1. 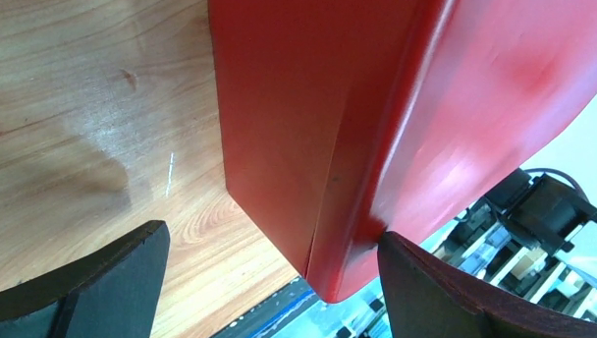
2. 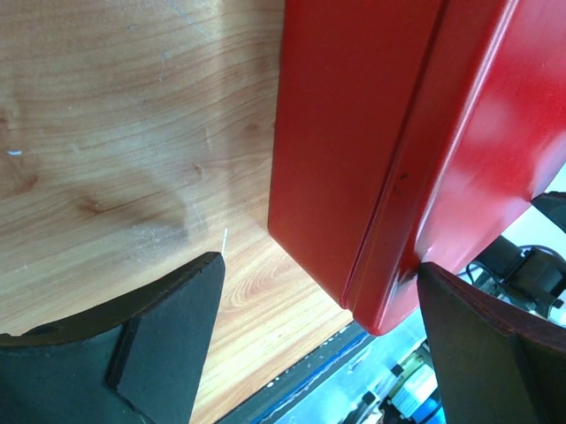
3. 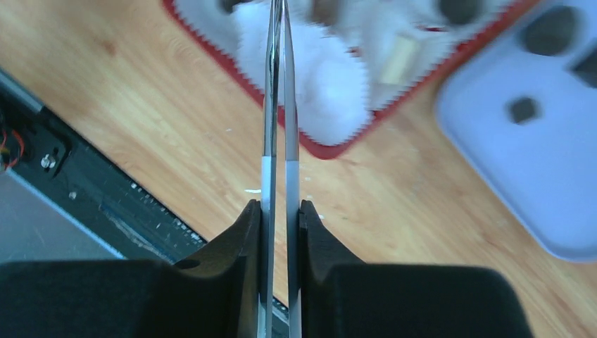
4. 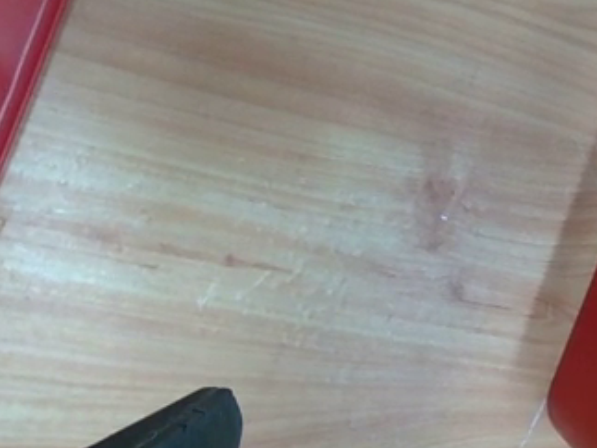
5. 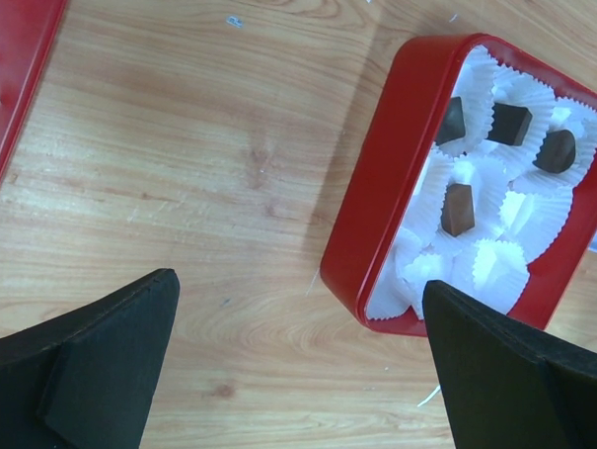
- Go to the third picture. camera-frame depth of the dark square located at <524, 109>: 23.9 cm.
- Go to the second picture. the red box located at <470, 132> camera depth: 9.4 cm.
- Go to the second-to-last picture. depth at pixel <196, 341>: 26.5 cm.
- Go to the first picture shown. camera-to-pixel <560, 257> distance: 51.3 cm.
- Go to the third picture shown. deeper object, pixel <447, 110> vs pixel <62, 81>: Pixel <62, 81>.
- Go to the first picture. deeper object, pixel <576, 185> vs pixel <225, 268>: Pixel <576, 185>.
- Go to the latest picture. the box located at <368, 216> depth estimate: 26.2 cm.
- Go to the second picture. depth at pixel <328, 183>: 13.5 cm.
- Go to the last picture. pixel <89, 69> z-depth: 21.2 cm.
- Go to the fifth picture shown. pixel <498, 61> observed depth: 26.4 cm.
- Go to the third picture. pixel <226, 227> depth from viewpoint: 36.6 cm.
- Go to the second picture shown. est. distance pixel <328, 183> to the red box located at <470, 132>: 5.3 cm.
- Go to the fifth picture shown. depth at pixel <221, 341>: 29.6 cm.
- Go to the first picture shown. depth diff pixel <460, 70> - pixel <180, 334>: -18.5 cm.
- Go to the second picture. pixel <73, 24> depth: 9.0 cm.
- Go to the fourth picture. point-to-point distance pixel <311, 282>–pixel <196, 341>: 4.1 cm.
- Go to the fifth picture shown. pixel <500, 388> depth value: 8.9 cm.
